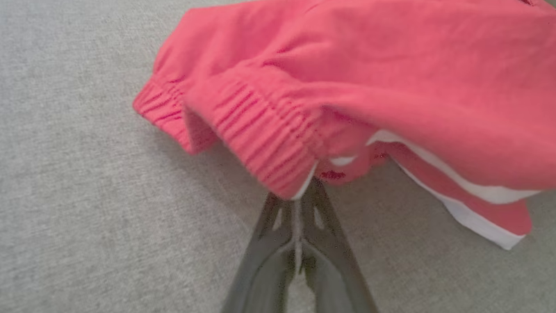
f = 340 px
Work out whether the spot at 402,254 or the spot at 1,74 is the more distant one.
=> The spot at 1,74 is the more distant one.
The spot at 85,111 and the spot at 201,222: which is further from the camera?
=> The spot at 85,111, it's more distant.
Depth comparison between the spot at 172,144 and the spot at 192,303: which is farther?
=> The spot at 172,144 is further away.
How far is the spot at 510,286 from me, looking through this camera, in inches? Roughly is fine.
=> That's 6 inches.
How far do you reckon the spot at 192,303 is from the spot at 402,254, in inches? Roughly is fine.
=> Somewhere around 3 inches.
